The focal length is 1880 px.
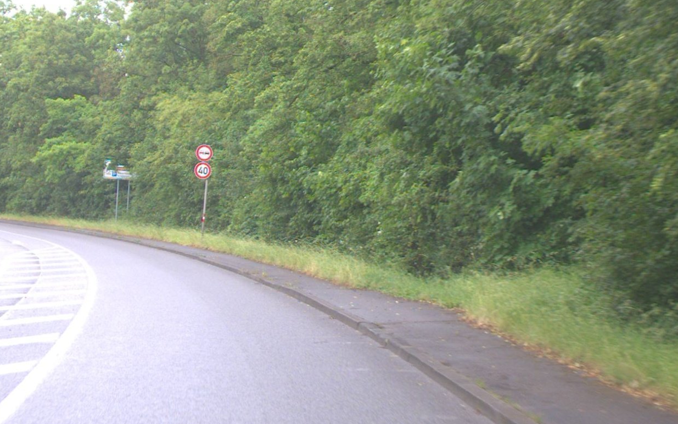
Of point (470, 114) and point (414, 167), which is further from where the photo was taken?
point (414, 167)

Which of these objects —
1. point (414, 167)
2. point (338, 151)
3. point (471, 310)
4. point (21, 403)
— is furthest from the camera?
point (338, 151)

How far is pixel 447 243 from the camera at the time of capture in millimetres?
37348

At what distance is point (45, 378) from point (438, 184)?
20.0 meters

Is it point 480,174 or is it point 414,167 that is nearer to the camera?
point 480,174

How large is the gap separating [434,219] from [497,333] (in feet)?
46.7

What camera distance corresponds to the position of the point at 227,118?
3095 inches

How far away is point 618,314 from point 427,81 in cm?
1710

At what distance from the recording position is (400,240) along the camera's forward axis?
43466mm

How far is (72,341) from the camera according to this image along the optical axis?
71.4 feet

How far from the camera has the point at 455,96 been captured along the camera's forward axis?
96.8 ft

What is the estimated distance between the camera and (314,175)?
51.5 m

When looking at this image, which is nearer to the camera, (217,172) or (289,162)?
(289,162)

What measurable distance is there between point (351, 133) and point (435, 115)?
1822 centimetres

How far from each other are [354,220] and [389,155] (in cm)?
563

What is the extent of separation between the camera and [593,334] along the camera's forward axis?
725 inches

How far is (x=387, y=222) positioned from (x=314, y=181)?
6828mm

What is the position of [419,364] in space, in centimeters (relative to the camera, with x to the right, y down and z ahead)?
(82, 154, 1910)

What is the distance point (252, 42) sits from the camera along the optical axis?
78.2m

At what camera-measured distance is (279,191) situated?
59947 millimetres

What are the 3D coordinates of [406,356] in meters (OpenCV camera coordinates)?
(0.72, 1.52, 19.97)

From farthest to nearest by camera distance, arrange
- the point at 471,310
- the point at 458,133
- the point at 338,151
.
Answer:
the point at 338,151, the point at 458,133, the point at 471,310

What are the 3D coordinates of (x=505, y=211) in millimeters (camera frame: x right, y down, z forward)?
(2644, -1, 29870)
